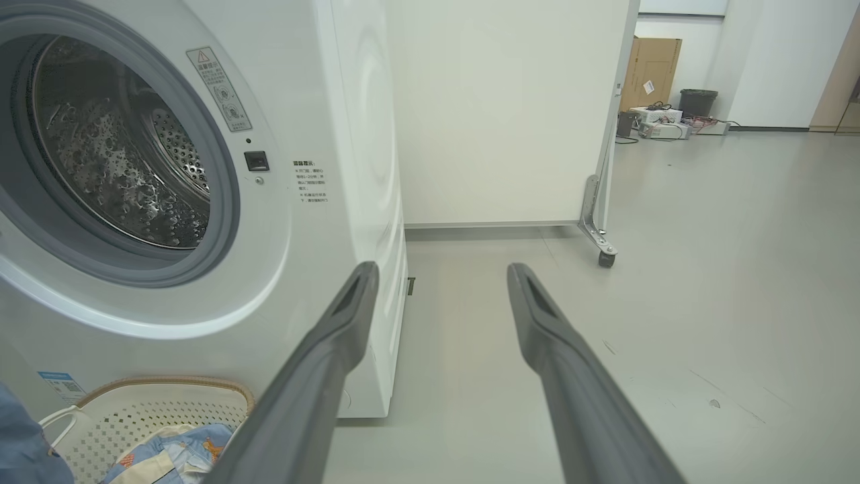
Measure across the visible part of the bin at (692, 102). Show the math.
Actual size ≈ 24.7 cm
Edge pixels: (679, 102), (712, 104)
Apparent size = √((712 − 679)² + (104 − 102)²) = 33 px
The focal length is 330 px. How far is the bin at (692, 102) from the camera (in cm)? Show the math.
Depth = focal length × actual size ÷ apparent size = 330 × 24.7 ÷ 33 = 247.0 cm
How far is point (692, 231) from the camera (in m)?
1.168
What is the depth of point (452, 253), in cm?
108.8
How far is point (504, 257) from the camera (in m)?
1.052
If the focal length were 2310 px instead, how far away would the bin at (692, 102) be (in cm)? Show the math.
Depth = focal length × actual size ÷ apparent size = 2310 × 24.7 ÷ 33 = 1729.0 cm
